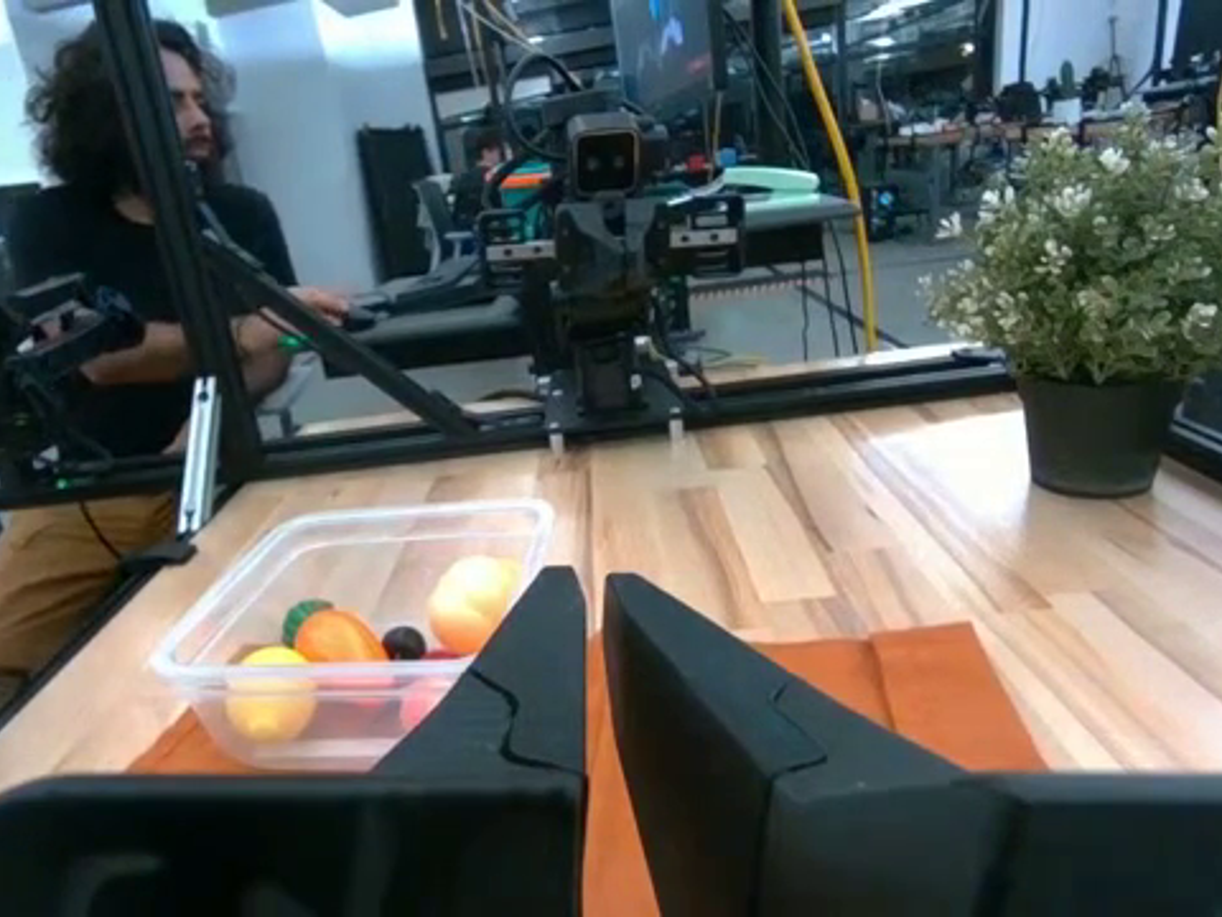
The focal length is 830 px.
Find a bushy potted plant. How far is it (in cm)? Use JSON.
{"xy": [1131, 278], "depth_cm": 42.2}
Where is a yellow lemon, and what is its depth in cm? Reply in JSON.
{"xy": [273, 701], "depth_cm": 35.3}
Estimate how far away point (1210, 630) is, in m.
0.379
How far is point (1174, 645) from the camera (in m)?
0.373
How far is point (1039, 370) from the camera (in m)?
0.489
